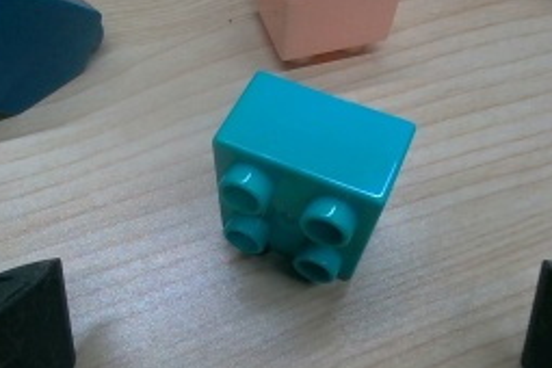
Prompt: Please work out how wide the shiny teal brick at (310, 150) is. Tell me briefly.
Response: The shiny teal brick at (310, 150) is roughly 31 millimeters across.

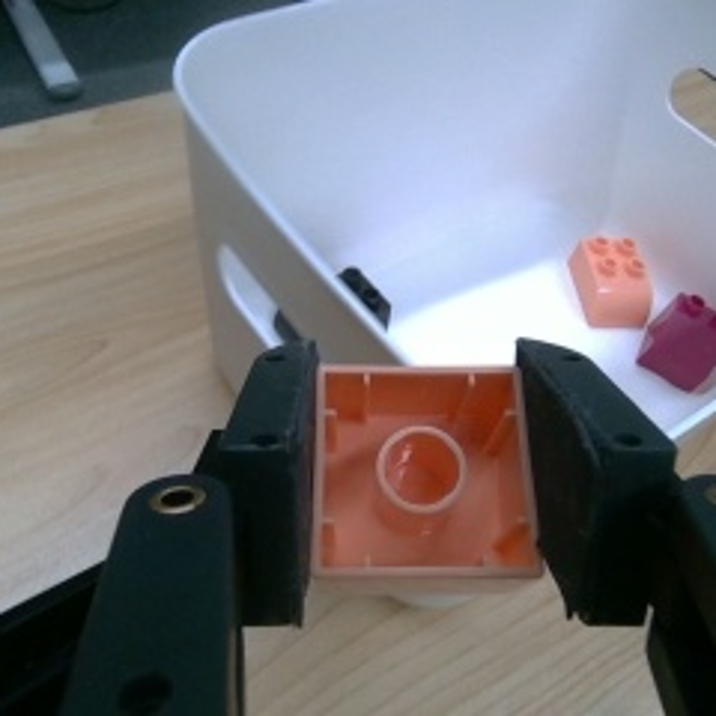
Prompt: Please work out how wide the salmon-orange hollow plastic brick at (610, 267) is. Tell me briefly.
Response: The salmon-orange hollow plastic brick at (610, 267) is roughly 38 millimeters across.

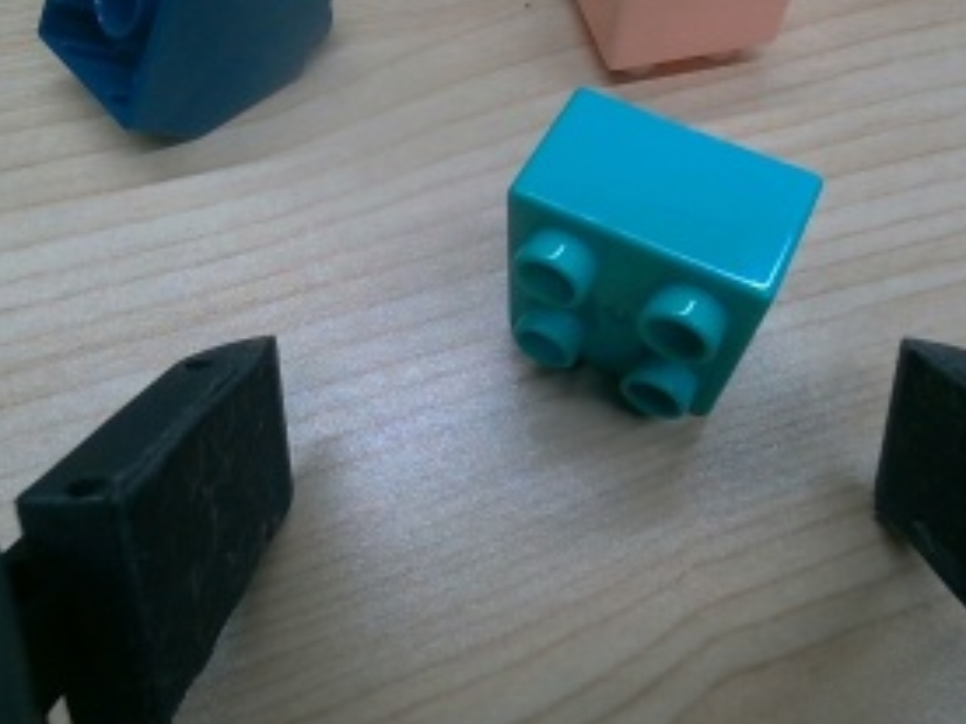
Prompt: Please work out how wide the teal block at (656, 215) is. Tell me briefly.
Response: The teal block at (656, 215) is roughly 31 millimeters across.

